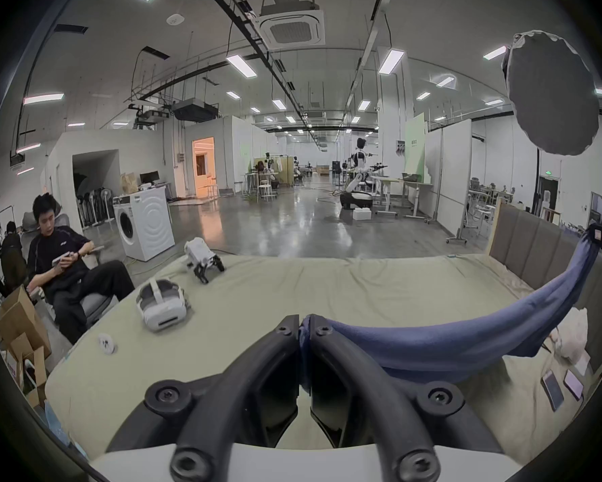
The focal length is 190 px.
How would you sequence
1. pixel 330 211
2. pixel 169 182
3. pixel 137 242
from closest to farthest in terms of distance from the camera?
1. pixel 137 242
2. pixel 330 211
3. pixel 169 182

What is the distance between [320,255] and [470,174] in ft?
7.508

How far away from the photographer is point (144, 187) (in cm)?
181.1

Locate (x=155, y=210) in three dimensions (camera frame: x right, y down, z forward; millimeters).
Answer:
(-1805, -359, 1910)

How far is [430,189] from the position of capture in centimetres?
307.1

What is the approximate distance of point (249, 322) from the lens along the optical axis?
0.573m

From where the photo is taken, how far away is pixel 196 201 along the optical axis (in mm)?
5559

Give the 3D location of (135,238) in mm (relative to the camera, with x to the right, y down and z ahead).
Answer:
(-1963, -8, 1723)

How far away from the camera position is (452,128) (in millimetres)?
1985

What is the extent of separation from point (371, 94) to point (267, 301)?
23.432 feet

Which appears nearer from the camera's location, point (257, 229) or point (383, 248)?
point (383, 248)

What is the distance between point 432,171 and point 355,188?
1730 mm

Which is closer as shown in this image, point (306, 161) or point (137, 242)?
point (137, 242)

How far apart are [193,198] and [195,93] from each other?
3.812 meters

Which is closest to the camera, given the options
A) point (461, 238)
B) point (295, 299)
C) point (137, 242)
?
point (295, 299)

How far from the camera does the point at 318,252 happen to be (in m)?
2.137

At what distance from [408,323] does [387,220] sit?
3.077m

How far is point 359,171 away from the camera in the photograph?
3627mm

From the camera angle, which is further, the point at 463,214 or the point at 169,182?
the point at 169,182

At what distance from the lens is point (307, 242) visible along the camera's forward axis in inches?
96.19

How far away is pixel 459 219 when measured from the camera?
211.2 cm

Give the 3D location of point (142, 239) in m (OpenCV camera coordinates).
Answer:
(-1.869, 0.006, 1.764)

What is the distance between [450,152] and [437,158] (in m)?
0.499
